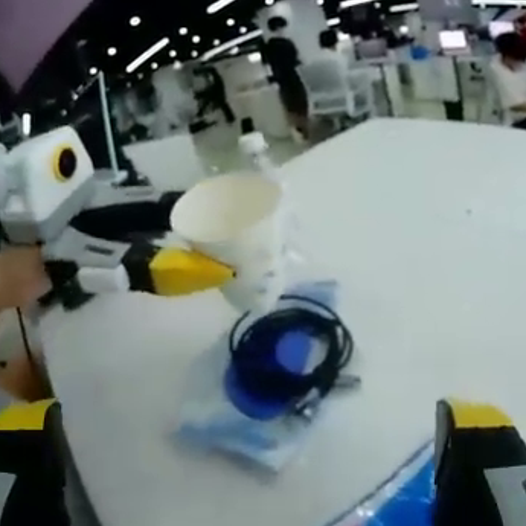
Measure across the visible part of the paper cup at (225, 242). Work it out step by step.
Real size ~ 5.8 cm
Endpoints: (186, 242), (282, 242)
Size in pixels = 282 - 186 = 96 px
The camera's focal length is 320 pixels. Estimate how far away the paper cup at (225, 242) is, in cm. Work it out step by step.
Distance = focal length * real size / size in pixels = 320 * 5.8 / 96 = 19.3 cm
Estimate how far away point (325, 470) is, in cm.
20.1
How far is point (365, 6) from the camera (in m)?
2.301
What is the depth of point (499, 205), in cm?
38.7
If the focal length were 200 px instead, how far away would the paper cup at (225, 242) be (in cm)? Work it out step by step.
Distance = focal length * real size / size in pixels = 200 * 5.8 / 96 = 12.1 cm
